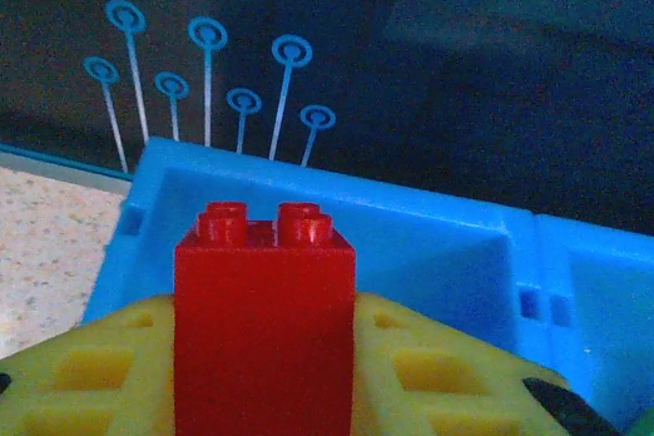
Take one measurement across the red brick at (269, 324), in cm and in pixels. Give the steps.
Actual span: about 2.9 cm
Edges: (174, 324), (352, 324)
Span in pixels = 352 - 174 = 178 px
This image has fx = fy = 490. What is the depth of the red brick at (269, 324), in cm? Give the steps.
Distance from the camera = focal length * actual span / span in pixels = 490 * 2.9 / 178 = 8.0 cm
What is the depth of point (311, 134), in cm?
25.2
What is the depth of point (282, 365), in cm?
8.0
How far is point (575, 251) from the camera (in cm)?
18.1
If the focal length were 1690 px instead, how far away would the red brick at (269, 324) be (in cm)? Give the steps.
Distance from the camera = focal length * actual span / span in pixels = 1690 * 2.9 / 178 = 27.5 cm
